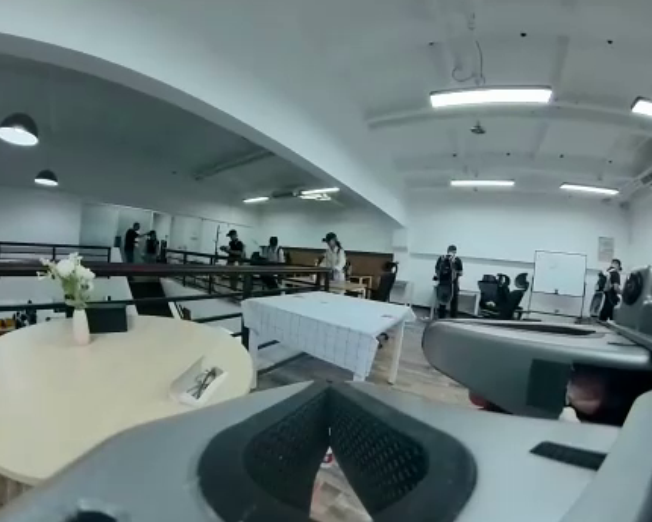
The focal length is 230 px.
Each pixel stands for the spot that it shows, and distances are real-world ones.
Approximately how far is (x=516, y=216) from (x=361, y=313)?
4.388 m

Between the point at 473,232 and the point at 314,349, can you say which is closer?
the point at 314,349

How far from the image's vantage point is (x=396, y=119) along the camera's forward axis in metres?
2.679

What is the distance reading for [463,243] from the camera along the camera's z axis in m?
4.322

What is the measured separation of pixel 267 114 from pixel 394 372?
2187 millimetres

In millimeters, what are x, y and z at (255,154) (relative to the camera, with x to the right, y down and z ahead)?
(-1244, -1909, 3780)

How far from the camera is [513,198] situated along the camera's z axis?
3788mm

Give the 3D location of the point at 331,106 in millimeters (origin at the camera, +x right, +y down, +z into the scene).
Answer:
(55, -1542, 2057)

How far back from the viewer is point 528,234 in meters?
3.675

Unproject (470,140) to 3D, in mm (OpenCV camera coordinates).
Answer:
(2136, -1800, 2863)

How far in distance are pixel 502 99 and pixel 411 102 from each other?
123.4 centimetres

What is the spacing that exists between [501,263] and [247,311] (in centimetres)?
477.6

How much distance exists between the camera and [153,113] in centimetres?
242.7

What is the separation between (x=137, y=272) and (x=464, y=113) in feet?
11.247

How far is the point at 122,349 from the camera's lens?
59.1 centimetres

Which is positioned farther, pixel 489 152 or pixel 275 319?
pixel 489 152

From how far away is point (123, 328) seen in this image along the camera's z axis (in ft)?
2.192

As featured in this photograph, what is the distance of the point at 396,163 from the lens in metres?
3.957

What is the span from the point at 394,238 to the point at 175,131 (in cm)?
462.0

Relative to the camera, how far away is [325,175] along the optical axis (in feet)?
7.226

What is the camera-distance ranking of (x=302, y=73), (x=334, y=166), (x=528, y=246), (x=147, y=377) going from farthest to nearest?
(x=528, y=246) > (x=334, y=166) > (x=302, y=73) > (x=147, y=377)

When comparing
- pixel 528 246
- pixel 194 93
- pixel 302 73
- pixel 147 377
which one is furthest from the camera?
pixel 528 246

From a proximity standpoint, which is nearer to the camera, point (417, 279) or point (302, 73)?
point (302, 73)
